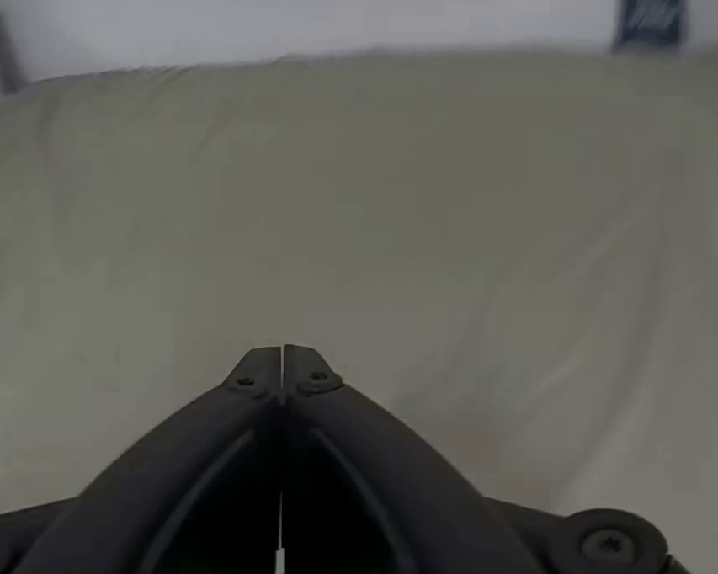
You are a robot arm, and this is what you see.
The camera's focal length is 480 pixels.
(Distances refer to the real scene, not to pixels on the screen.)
Operator: how far between the point at (660, 75) and the point at (609, 90)
Answer in a sentence.
Robot: It's about 192 millimetres.
Operator: The point at (357, 146) — depth? Tell me briefly.
Robot: Roughly 680 millimetres from the viewpoint.
Operator: Depth to the point at (351, 483), please. Answer in a sentence.
Robot: The depth is 77 millimetres.
Operator: What's the z-distance of the point at (536, 79) from the camera? Tell me briefly.
Robot: 843 millimetres, roughly.
Operator: Could you work out the distance between the point at (536, 79) and the point at (70, 295)? Tell me briefly.
Robot: About 873 millimetres apart.
Operator: Which of these is closer to the viewer: the point at (609, 90) or the point at (451, 370)? Tell me briefly.
Robot: Closer: the point at (451, 370)
Operator: Based on this photo, what's the distance between the point at (357, 146) and the point at (351, 483)? Answer in a sentence.
Robot: My estimate is 648 millimetres.
Operator: Which one is less deep in the scene, the point at (70, 295) or the point at (660, 75)? Answer in a sentence.
Robot: The point at (70, 295) is closest.
